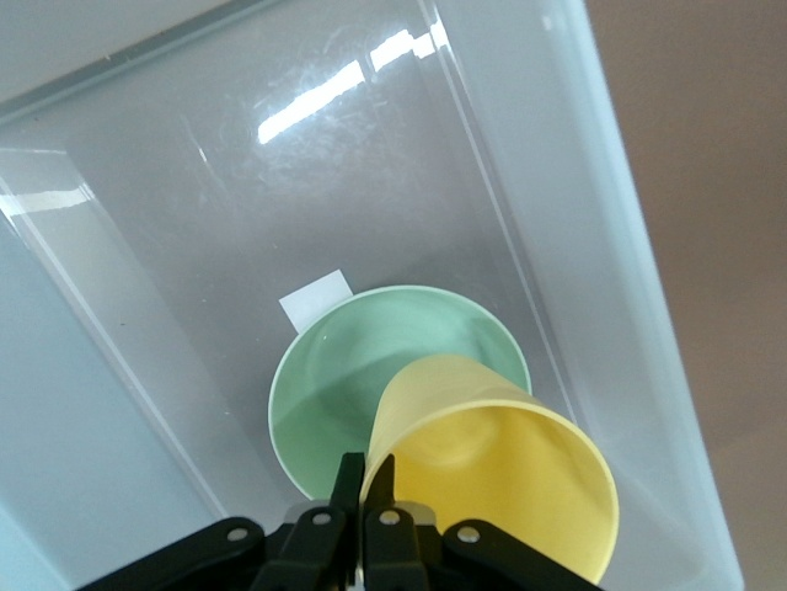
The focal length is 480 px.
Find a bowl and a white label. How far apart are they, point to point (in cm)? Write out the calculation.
Bowl: pixel (357, 369), depth ≈ 24.0 cm
White label: pixel (314, 299), depth ≈ 24.5 cm
Offset in the image plane ≈ 4.2 cm
Depth offset = 24.5 - 24.0 = 0.5 cm
Total distance = √(offset in the image plane² + depth offset²) = √(4.2² + 0.5²) = 4.2 cm
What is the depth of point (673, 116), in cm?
23.1
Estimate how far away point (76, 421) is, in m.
0.25
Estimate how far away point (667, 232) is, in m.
0.25
